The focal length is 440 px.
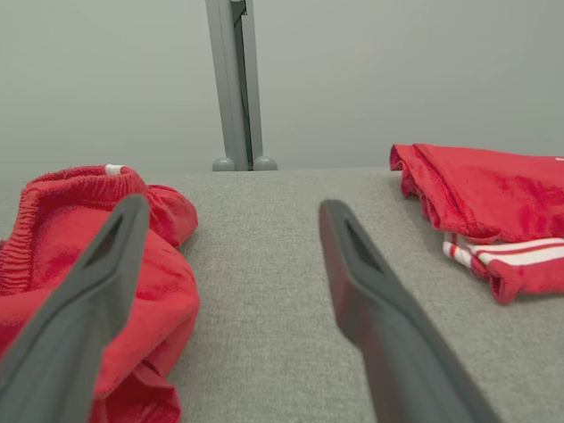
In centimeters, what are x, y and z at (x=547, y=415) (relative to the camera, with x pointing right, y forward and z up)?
(11.6, 20.3, -8.9)

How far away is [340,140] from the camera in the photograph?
69.6cm

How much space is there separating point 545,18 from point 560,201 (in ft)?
1.382

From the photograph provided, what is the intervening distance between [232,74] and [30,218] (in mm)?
500

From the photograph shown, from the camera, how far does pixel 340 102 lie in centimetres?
66.3

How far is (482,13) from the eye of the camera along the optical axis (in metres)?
0.586

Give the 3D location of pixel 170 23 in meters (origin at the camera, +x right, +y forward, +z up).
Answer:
(-0.164, 0.610, 0.276)

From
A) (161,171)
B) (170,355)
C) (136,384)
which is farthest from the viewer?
(161,171)

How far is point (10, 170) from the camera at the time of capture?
29.88 inches

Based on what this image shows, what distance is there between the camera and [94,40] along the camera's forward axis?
627mm

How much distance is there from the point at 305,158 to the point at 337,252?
63.1cm

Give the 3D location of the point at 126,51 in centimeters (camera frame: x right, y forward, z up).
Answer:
(-23.9, 63.4, 24.6)

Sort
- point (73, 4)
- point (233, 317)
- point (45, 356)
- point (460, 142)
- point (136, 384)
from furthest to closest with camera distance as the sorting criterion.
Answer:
point (460, 142) → point (73, 4) → point (233, 317) → point (136, 384) → point (45, 356)

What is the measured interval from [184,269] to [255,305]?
0.061 meters

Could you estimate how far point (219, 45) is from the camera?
628 millimetres

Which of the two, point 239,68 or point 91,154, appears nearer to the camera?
point 239,68

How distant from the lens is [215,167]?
2.398 feet

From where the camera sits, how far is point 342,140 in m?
0.696

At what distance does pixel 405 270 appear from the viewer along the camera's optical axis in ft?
0.927

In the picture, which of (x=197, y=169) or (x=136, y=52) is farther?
(x=197, y=169)

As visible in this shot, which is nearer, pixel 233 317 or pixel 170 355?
pixel 170 355

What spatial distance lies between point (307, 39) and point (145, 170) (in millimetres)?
350

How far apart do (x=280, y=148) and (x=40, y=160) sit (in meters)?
0.436
